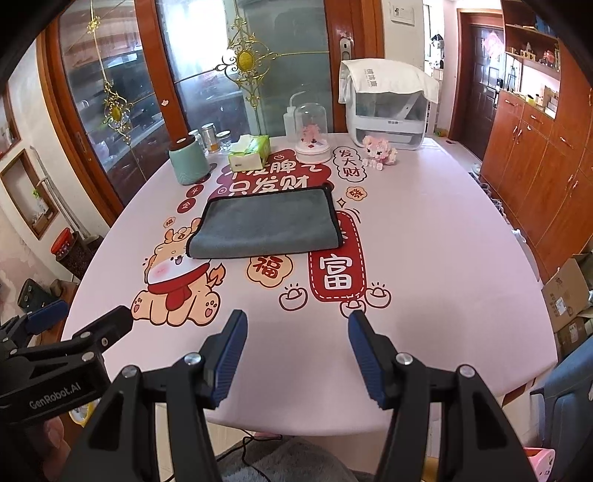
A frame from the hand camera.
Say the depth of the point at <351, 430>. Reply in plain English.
From where the picture was taken, the point at <351, 430> is about 217 mm away.
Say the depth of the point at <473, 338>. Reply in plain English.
From where the picture was taken, the point at <473, 338> is about 262 mm away.
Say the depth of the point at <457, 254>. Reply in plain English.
From where the picture was taken, the point at <457, 254> is about 366 mm away.
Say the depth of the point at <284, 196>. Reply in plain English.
From where the picture was taken, the point at <284, 196> is about 506 mm away.
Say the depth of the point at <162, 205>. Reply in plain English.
From where the picture was taken, the point at <162, 205> is about 583 mm away.
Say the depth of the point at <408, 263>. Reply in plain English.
From where the picture was taken, the point at <408, 263> is about 370 mm away.
